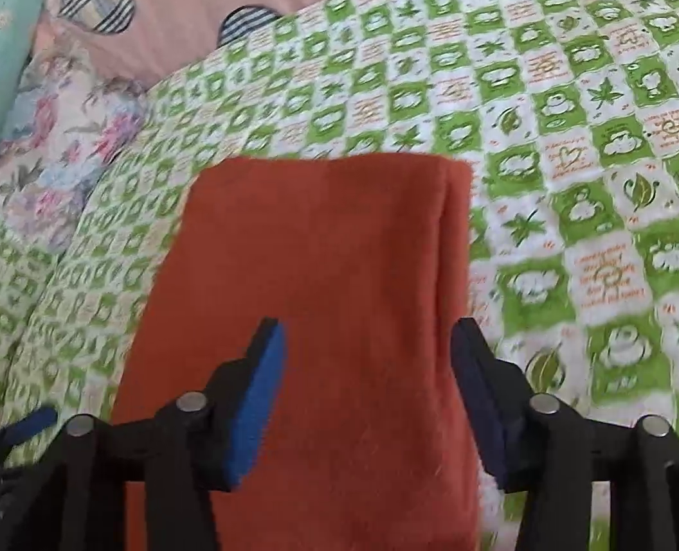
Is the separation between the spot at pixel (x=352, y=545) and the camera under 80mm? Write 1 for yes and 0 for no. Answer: 0
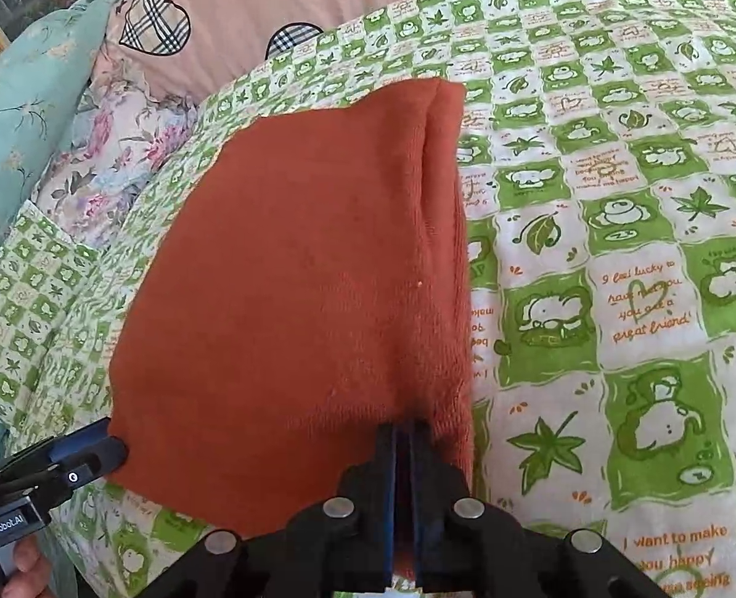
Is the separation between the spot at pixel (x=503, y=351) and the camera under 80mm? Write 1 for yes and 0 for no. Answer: 0
